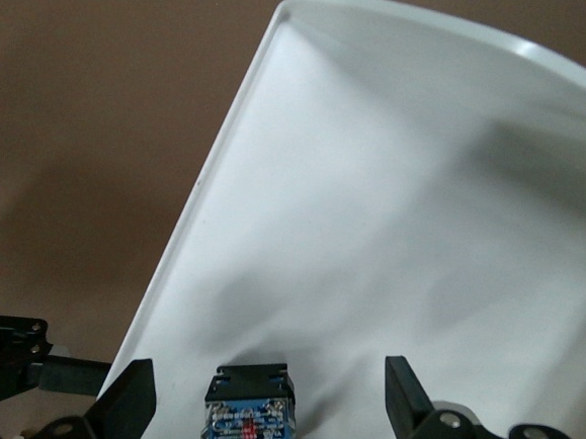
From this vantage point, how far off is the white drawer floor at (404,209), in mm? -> I'd say 203 mm.
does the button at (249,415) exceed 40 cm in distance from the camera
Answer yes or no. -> no
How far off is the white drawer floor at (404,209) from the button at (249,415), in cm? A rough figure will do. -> The distance is about 13 cm.
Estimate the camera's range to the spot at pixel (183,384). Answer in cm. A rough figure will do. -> It's about 21 cm away.
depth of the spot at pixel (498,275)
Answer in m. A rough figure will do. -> About 0.20 m.
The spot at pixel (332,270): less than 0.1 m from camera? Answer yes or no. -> no
